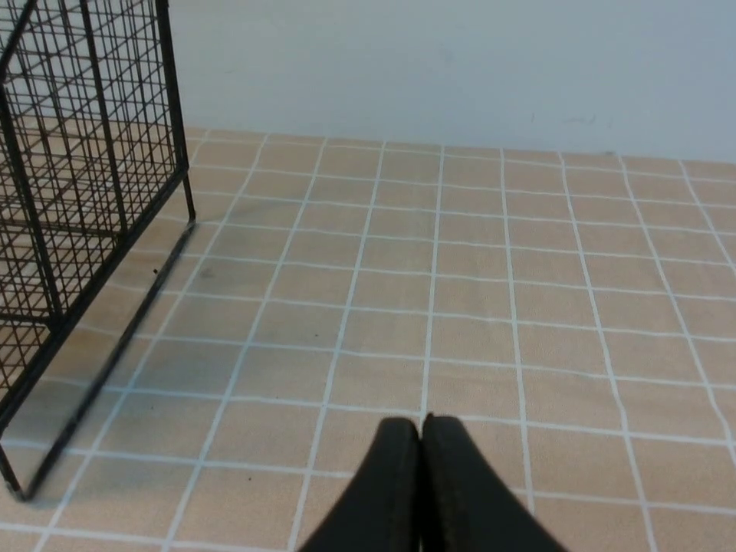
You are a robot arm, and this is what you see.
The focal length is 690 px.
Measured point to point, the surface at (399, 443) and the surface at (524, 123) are 51.3 cm apart.
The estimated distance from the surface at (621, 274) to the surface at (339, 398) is 21.4 cm.
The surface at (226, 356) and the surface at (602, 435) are 19.9 cm apart.
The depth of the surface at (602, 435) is 34.4 cm.
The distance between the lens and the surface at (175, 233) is 46.8 cm.
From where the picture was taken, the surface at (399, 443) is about 10.3 cm away.
